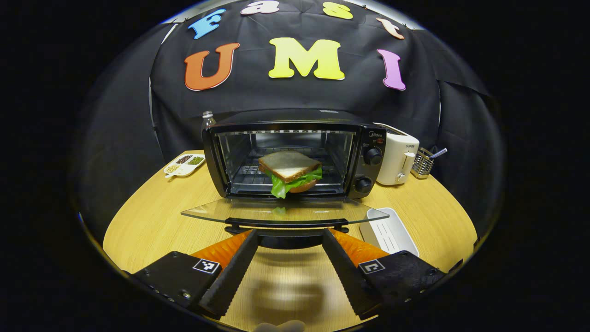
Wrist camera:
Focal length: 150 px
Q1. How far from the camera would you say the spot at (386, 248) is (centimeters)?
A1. 17.9

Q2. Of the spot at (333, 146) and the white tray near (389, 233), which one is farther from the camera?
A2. spot at (333, 146)

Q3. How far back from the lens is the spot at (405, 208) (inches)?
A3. 10.5

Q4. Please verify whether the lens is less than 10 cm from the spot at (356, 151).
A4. no

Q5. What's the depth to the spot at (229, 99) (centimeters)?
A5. 51.9

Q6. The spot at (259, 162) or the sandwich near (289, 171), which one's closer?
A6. sandwich near (289, 171)

